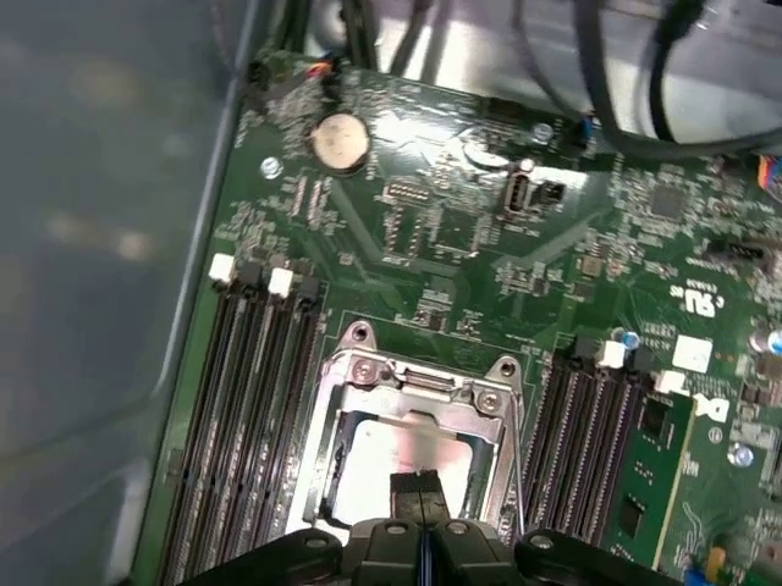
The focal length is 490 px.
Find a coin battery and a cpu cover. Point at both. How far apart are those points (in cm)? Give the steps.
Coin battery: at (340, 141), depth ≈ 17.3 cm
Cpu cover: at (409, 388), depth ≈ 17.4 cm
Offset across the image ≈ 9.2 cm
Depth offset = 17.4 - 17.3 = 0.1 cm
Distance = √(offset across the image² + depth offset²) = √(9.2² + 0.1²) = 9.2 cm
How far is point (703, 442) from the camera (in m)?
0.179
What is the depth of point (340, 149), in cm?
17.3
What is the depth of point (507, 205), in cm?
16.6
